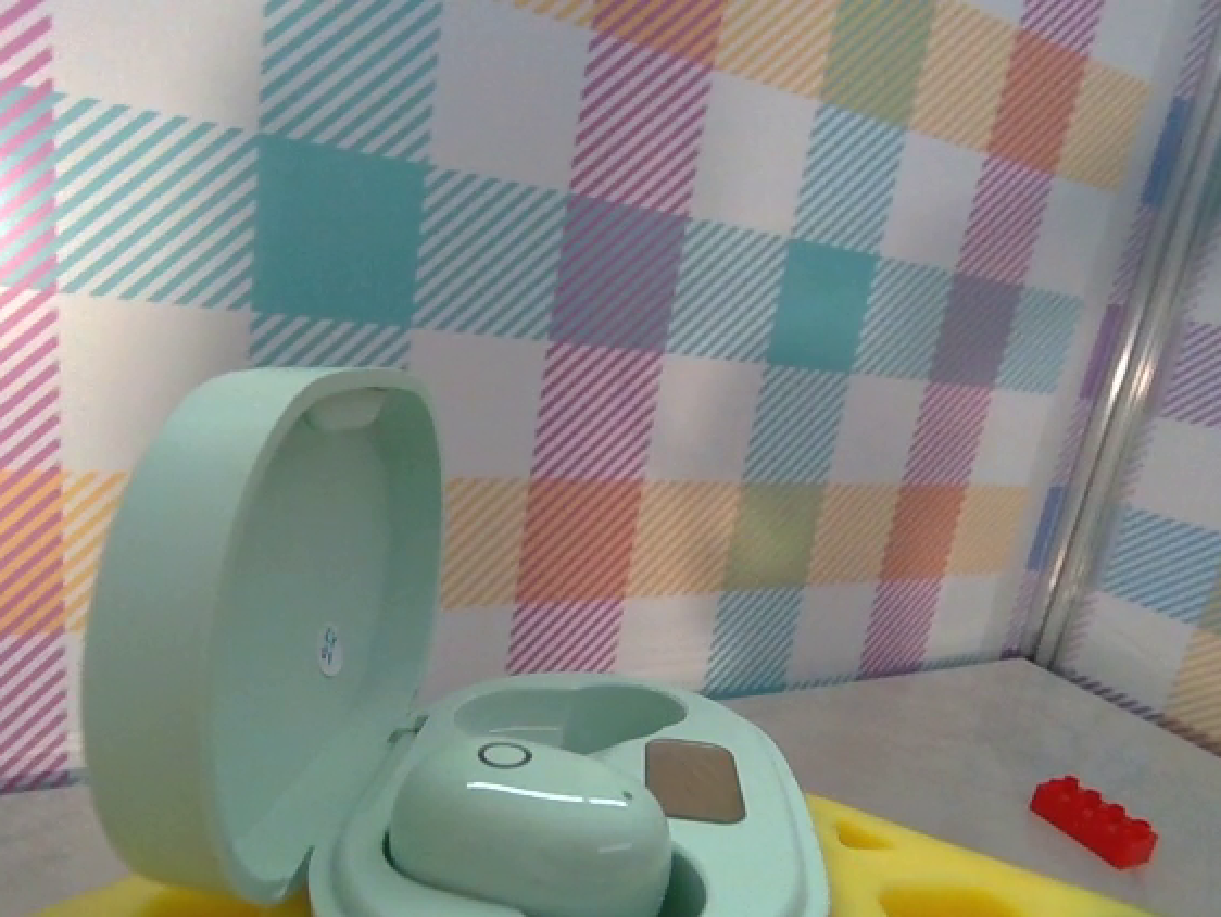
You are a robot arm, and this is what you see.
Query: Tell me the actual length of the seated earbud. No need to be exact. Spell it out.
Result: two centimetres
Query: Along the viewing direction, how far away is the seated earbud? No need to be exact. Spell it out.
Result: six centimetres
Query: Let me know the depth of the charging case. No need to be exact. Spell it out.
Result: seven centimetres
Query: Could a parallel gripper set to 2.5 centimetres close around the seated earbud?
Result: yes
